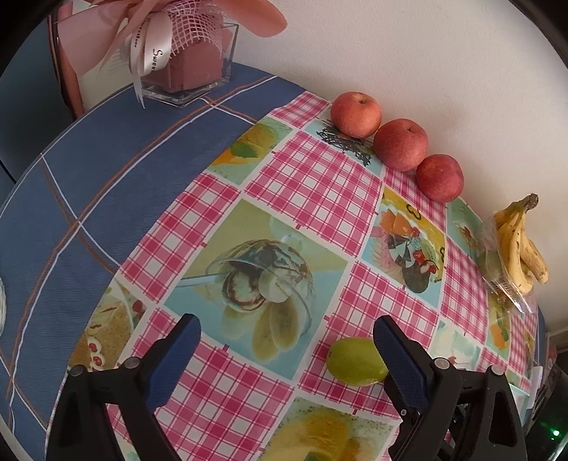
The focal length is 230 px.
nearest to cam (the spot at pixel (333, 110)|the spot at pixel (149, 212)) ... The spot at pixel (149, 212).
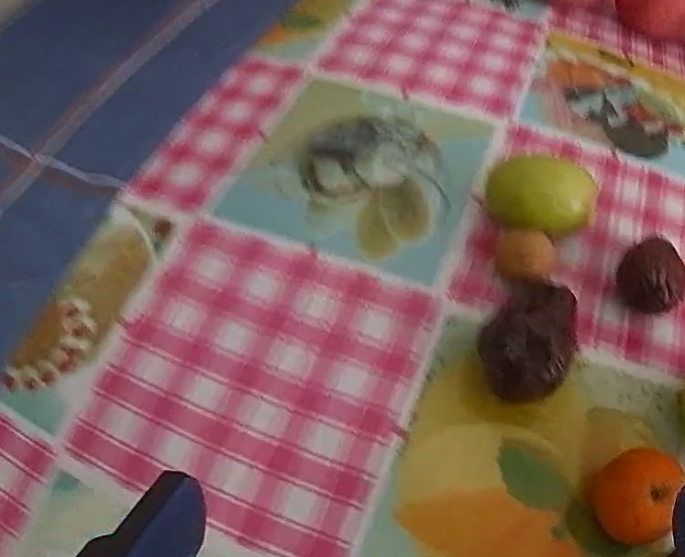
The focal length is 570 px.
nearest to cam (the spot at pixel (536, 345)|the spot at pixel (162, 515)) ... The spot at pixel (162, 515).
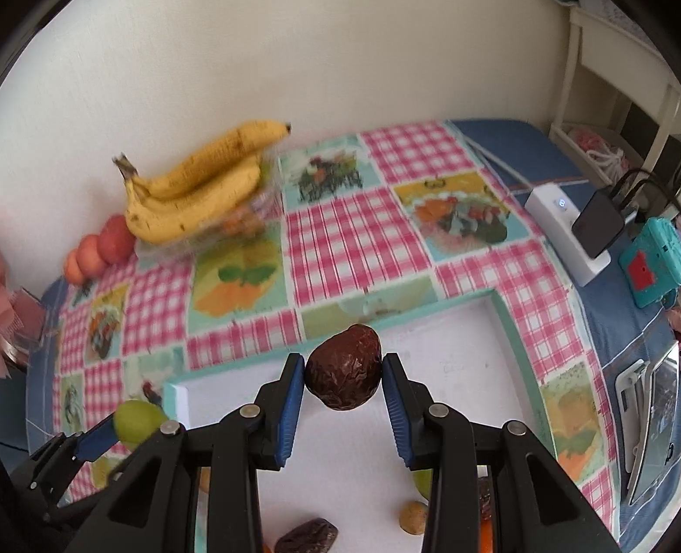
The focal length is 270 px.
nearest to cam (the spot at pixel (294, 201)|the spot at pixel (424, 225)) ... The spot at pixel (424, 225).
